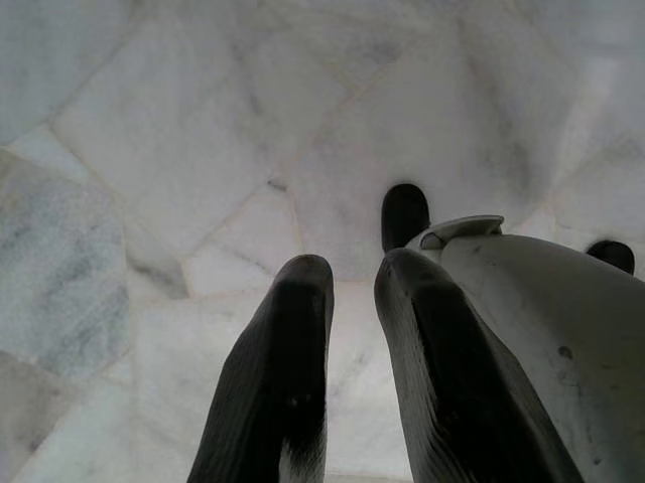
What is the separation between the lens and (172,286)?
689 millimetres

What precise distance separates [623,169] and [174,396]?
809 millimetres

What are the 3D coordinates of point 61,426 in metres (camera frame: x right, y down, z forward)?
(-0.475, 0.337, 0.731)

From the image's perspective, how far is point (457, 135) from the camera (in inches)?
24.95

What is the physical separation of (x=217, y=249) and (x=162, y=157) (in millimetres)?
174

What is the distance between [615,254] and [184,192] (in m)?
0.673

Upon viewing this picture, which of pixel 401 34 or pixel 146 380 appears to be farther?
pixel 146 380

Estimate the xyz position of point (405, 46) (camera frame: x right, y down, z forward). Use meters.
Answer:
(0.118, -0.293, 0.630)

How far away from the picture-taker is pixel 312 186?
652mm

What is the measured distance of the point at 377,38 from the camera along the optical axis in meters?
0.631

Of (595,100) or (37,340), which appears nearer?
(595,100)

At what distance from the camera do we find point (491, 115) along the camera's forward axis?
629 mm

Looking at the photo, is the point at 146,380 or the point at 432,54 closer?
the point at 432,54

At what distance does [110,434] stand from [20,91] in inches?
23.91

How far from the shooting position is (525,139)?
2.065 feet

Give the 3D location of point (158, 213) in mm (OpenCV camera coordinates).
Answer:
(-280, -40, 681)

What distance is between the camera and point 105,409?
2.364 ft

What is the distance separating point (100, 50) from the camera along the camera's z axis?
667 millimetres

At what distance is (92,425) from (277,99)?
652 mm

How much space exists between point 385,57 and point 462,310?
2.091 feet

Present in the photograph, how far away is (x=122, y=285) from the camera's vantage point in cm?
69.8
